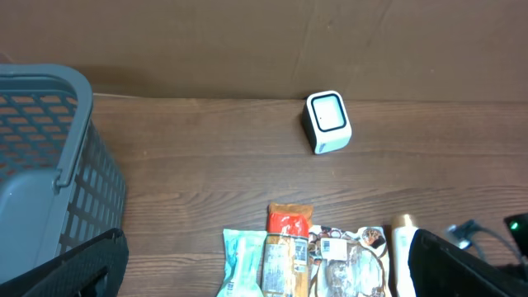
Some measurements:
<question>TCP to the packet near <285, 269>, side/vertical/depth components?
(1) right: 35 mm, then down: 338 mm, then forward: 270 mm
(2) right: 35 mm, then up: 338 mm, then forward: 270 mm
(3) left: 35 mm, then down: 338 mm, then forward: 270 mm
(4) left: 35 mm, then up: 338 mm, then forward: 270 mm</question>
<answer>1</answer>
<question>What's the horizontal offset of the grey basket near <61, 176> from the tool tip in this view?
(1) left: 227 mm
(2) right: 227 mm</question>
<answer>1</answer>
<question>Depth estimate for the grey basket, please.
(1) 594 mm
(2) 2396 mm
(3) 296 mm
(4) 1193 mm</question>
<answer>3</answer>
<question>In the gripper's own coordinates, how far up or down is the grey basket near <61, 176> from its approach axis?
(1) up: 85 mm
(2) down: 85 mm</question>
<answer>2</answer>
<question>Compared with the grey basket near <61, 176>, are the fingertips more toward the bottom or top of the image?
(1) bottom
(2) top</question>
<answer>1</answer>
